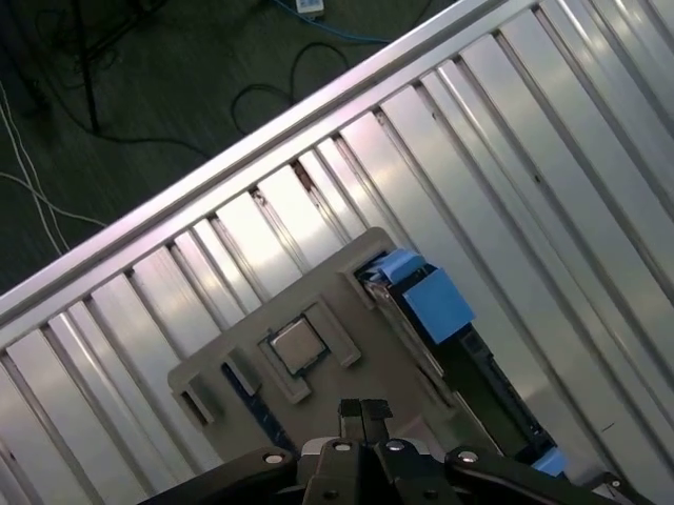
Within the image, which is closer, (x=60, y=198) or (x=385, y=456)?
(x=385, y=456)

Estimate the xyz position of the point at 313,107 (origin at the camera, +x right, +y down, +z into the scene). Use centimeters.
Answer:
(-1.7, -12.2, 33.9)

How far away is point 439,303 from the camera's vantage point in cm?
17.7

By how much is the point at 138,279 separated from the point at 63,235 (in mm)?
1045

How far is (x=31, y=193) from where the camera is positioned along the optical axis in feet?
3.870

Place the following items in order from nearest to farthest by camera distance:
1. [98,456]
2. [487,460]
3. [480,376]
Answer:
[487,460], [480,376], [98,456]

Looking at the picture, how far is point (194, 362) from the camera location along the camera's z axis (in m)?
0.325

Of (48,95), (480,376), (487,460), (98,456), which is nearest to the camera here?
(487,460)

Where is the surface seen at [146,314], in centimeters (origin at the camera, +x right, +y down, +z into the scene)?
(-15.0, 4.6, 33.3)

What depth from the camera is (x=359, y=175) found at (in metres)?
0.344

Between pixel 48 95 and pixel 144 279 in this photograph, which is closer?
pixel 144 279

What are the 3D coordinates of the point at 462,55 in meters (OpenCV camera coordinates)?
(0.106, -0.167, 0.343)

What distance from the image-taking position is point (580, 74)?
34.5 cm

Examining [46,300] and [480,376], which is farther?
[46,300]

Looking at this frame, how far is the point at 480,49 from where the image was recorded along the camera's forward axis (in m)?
0.344

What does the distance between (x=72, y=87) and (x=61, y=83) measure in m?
0.026

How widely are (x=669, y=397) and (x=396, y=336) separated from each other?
0.760ft

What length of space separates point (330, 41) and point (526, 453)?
1.244 m

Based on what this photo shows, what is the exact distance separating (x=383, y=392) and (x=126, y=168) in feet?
3.680

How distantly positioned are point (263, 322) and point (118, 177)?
106.0cm

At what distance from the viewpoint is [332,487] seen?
92mm

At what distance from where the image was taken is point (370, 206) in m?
0.338

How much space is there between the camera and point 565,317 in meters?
0.338
